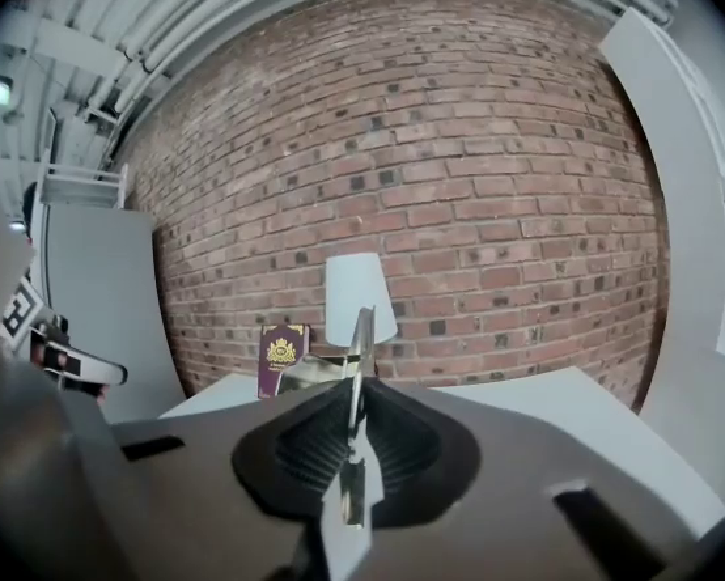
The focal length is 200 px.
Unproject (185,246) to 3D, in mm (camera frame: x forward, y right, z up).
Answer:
(678, -777, 187)

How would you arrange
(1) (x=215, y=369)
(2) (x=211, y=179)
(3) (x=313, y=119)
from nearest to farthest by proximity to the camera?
1. (3) (x=313, y=119)
2. (2) (x=211, y=179)
3. (1) (x=215, y=369)

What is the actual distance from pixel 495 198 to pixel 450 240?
16.6cm

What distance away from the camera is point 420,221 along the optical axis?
476 millimetres

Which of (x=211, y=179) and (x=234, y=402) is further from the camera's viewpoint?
(x=211, y=179)

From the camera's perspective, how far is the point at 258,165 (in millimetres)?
547

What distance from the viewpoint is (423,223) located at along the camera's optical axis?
475 mm

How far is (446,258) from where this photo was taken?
47.6cm

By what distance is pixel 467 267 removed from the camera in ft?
1.536

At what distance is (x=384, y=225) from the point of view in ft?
1.633

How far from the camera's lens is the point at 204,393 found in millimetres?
543

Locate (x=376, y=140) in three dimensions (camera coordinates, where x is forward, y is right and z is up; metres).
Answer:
(0.463, 0.039, 0.413)

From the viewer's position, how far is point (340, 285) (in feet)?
1.283

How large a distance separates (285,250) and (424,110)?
1.895ft

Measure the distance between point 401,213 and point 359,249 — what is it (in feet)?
0.472

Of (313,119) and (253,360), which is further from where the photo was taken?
(253,360)

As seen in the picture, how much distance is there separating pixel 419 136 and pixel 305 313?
23.67 inches
